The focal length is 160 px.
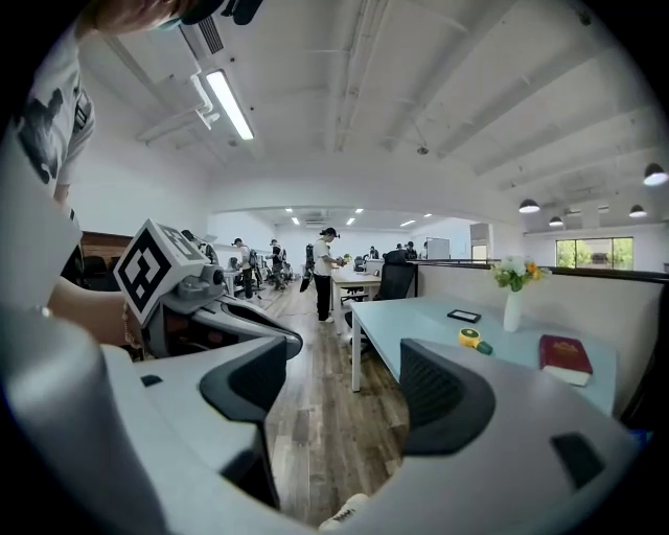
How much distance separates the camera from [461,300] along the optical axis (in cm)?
97.3

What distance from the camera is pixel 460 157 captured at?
2.98m

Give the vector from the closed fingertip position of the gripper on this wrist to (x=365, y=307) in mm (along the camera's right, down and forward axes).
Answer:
(168, 220, 870)

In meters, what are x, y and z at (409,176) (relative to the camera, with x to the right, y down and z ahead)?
(1.642, -2.106, 3.288)

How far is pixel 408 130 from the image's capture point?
7.802ft

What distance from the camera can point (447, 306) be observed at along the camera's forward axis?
0.88m

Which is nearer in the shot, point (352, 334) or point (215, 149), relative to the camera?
point (352, 334)

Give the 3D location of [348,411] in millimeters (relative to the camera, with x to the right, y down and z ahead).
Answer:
(61, 1033, 876)

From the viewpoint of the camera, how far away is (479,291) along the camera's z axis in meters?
0.84

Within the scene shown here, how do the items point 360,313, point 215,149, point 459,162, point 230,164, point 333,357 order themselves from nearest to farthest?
point 360,313, point 333,357, point 215,149, point 230,164, point 459,162

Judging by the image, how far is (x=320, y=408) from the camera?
0.90 meters

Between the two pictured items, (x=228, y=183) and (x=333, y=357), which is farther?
(x=228, y=183)

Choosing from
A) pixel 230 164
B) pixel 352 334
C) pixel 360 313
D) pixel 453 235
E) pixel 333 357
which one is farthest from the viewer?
pixel 453 235

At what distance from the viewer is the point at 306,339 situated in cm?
196.6

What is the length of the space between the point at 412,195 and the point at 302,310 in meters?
3.55

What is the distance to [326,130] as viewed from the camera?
2.33 m

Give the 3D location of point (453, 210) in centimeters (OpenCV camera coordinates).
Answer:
(298.4, -143.2, 353.1)

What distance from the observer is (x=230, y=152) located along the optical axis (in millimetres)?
2470

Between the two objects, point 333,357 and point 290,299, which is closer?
point 333,357

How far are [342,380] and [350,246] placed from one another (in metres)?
4.14

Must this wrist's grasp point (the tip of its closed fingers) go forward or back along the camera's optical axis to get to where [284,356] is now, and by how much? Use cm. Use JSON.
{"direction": "back", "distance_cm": 2.3}

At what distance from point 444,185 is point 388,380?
14.642ft

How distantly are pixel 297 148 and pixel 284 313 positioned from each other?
11.253ft

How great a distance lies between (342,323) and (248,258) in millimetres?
2833

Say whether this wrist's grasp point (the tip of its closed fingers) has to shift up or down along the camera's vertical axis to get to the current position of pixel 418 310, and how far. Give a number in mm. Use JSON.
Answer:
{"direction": "down", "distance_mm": 220}

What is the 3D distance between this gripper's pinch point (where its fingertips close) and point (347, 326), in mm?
2406

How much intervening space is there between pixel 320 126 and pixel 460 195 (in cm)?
388.9
